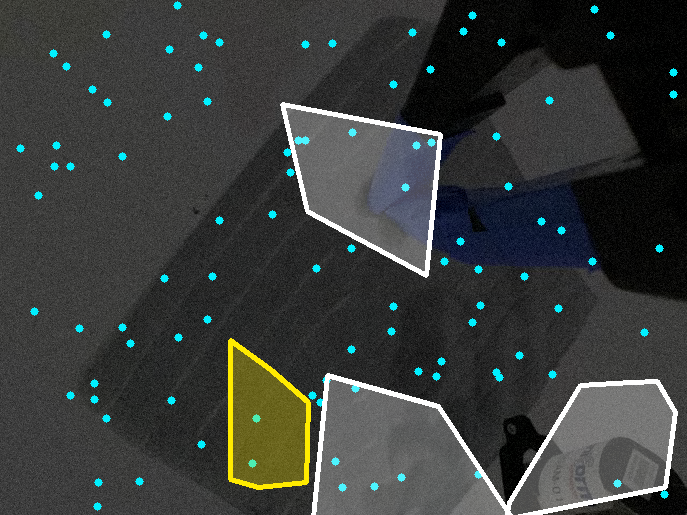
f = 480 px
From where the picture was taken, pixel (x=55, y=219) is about 20.3 cm away.
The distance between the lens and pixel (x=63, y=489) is 20.3 cm.
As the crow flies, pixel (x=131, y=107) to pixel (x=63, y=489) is 16.5 cm.
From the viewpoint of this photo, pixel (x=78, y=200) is 20.6 cm away.
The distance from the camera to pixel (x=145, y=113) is 21.6 cm.
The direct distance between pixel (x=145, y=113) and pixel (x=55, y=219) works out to 5.9 cm.
